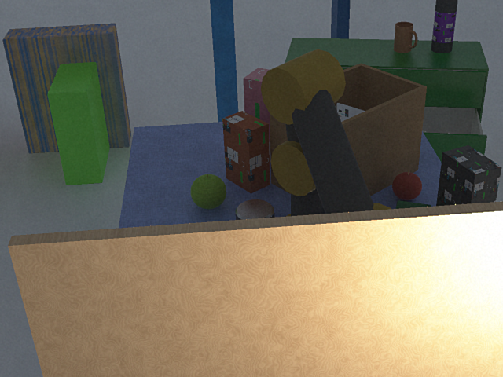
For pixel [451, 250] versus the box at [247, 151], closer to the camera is pixel [451, 250].
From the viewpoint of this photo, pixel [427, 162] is 5.7 ft away.
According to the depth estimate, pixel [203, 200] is 5.1 ft from the camera.
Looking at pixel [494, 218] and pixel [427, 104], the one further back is pixel [427, 104].
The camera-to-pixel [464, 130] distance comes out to 8.7 ft.
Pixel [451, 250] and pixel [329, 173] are 1.3 ft apart.
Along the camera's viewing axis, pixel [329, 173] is 3.9 ft out.
